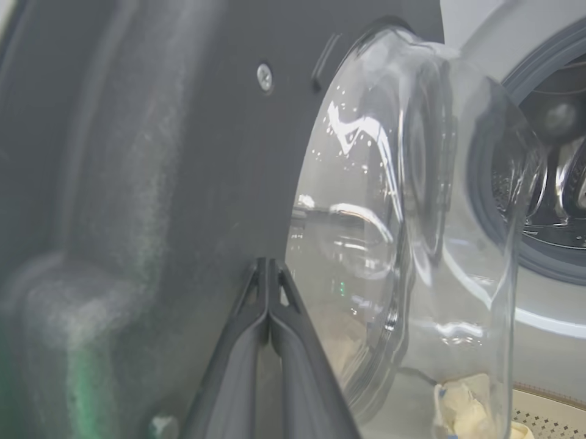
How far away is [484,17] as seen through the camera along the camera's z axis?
14.32 inches

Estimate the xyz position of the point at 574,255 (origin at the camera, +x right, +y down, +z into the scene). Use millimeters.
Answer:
(369, 48, 418)

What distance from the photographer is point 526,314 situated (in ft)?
1.473

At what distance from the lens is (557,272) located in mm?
425

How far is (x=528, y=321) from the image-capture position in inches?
17.68

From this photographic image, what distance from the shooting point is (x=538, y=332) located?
0.449 meters

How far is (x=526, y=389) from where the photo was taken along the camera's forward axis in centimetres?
44.3

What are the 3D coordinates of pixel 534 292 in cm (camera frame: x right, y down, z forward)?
(34.1, 10.5, 44.7)

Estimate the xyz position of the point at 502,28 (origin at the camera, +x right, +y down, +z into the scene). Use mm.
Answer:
(237, -218, 365)

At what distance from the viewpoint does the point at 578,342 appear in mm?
429

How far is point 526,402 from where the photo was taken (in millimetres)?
444

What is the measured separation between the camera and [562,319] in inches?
17.27
